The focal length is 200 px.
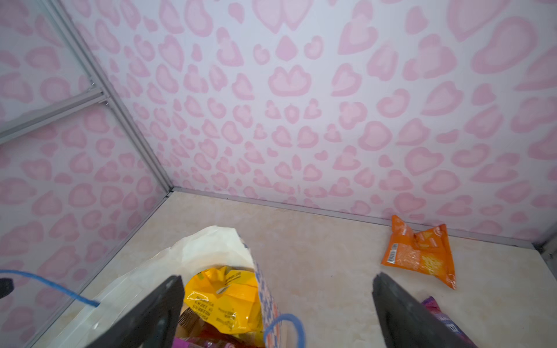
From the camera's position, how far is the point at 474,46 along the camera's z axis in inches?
12.45

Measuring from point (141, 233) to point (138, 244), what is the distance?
1.64 inches

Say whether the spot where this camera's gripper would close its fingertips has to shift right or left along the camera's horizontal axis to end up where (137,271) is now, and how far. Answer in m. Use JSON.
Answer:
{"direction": "left", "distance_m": 0.198}

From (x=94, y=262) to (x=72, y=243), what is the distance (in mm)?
98

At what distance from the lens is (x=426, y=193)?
0.496 meters

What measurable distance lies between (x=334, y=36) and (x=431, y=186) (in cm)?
40.0

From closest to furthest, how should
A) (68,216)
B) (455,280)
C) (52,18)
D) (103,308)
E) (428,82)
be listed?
(103,308), (428,82), (455,280), (52,18), (68,216)

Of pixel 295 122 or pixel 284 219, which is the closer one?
pixel 295 122

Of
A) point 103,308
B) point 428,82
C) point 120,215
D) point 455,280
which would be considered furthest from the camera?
point 120,215

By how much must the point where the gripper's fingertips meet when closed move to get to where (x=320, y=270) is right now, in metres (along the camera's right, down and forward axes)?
(0.111, 0.176, 0.398)

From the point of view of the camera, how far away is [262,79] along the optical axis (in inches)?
18.26

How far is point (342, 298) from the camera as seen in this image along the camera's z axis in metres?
0.440

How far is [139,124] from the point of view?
699mm

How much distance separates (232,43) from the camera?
44.0 centimetres

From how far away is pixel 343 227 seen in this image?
0.570m

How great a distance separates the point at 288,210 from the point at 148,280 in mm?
425

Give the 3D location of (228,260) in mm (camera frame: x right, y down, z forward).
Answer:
(-84, 138, 334)

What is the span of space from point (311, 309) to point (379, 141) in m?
0.392

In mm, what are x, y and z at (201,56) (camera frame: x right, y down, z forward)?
(-186, -274, 479)

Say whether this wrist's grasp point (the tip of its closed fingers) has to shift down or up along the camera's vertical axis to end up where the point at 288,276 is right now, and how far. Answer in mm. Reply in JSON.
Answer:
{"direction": "down", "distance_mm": 190}

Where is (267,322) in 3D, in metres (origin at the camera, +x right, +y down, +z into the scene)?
(-0.011, 0.151, 0.213)

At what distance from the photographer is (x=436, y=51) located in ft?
1.100

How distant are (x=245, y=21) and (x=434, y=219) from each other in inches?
25.90

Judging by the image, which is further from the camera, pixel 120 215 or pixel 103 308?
pixel 120 215

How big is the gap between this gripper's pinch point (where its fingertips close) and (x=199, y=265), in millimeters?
289

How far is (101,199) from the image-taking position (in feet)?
2.143

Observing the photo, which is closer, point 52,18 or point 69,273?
point 52,18
